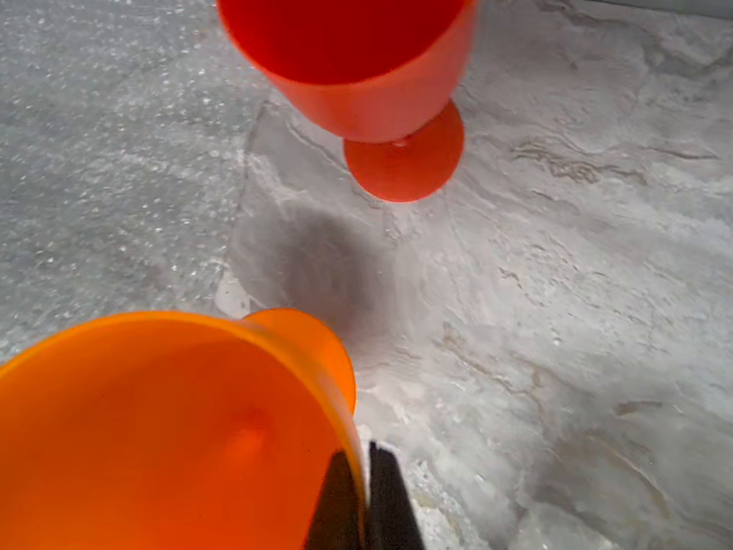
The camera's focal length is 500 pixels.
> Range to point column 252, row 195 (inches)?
12.3 in
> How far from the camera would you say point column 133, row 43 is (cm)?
33.5 cm
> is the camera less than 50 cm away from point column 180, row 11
yes
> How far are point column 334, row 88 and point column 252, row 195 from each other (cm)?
19.2 cm
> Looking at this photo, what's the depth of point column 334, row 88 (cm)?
13.2 cm
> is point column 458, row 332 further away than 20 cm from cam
yes
